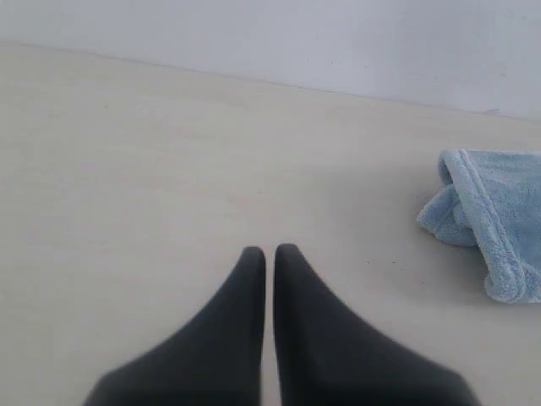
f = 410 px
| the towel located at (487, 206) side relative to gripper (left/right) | Right |
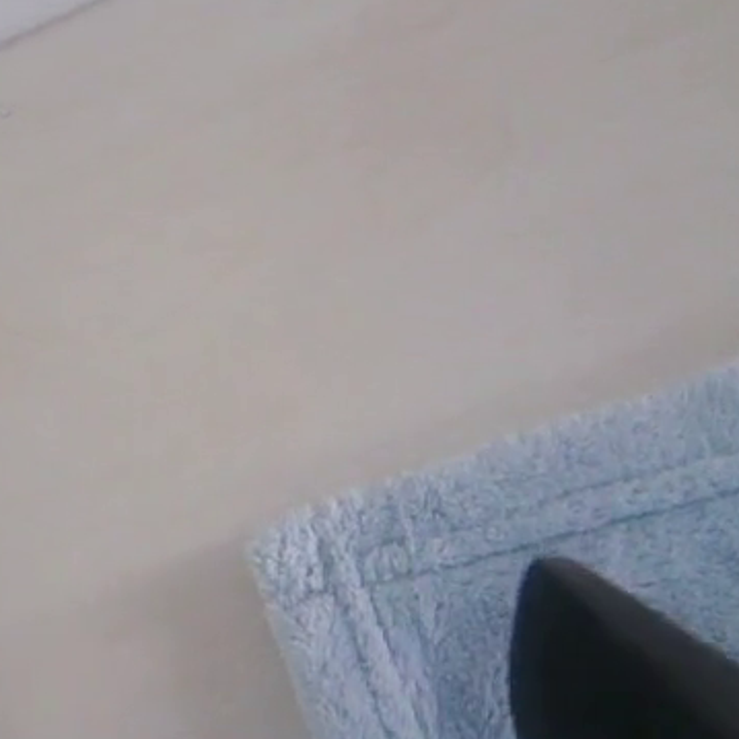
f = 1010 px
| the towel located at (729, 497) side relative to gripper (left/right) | Right |
